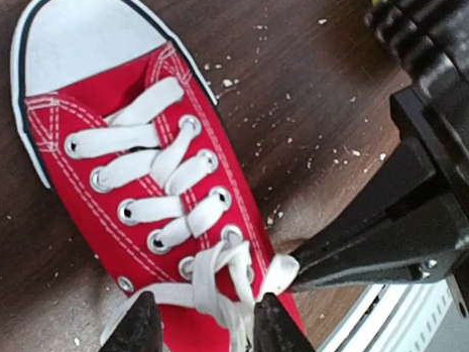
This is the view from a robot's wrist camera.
Prompt: Sweeping your eyes across from the left edge, would the red sneaker be seen before or after the midpoint?
Response: before

Prompt: A crop window starts centred on the image; to move it farther from the red sneaker, should it slide right or left?
Response: right

